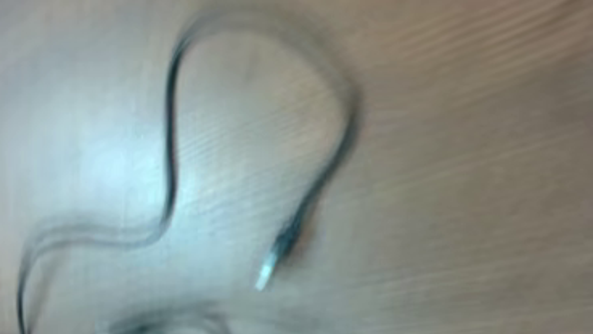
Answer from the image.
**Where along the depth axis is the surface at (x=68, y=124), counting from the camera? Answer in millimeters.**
309 millimeters

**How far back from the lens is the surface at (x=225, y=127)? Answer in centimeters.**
26.9 centimeters

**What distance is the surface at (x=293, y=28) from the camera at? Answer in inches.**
9.9 inches

